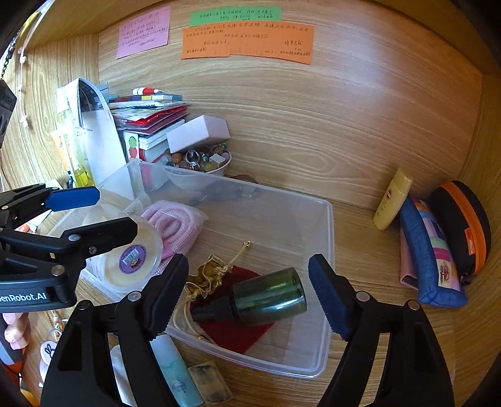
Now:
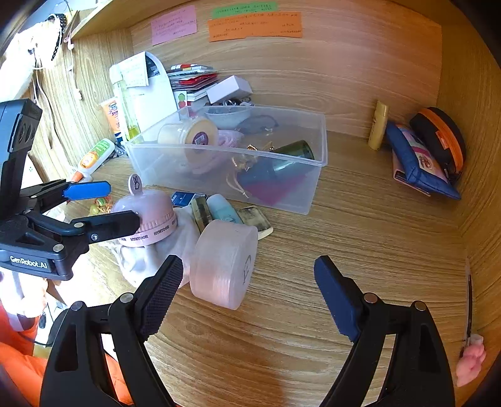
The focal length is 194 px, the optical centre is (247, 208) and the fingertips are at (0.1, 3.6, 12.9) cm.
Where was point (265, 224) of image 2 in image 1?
[224, 394]
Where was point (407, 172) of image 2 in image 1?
[421, 288]
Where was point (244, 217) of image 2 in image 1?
[197, 381]
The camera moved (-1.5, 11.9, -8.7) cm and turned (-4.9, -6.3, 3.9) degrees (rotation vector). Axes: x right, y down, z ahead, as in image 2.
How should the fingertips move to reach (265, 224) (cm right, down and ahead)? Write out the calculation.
Match in image 1: (224, 394)
Lens distortion: too large to triangulate
Depth ≈ 19.7 cm
Right of the camera = (x - centre x) * depth / focal length = (265 - 247) * 19.7 / 194 = 1.8 cm
Down from the camera = (y - centre y) * depth / focal length = (224 - 208) * 19.7 / 194 = 1.6 cm
From the fingertips = (right, down, depth) - fingertips = (1.8, 1.6, 19.7) - (0.1, 3.6, 12.9) = (1.7, -2.0, 6.8) cm
Between the fingers? no
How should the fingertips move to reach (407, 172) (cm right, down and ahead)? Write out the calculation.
Match in image 1: (421, 288)
Lens distortion: too large to triangulate
Depth ≈ 20.5 cm
Right of the camera ≈ 22.9 cm
Down from the camera ≈ -5.1 cm
From the fingertips = (right, down, depth) - fingertips = (22.9, -5.1, 20.5) - (0.1, 3.6, 12.9) = (22.8, -8.7, 7.6) cm
Between the fingers? no
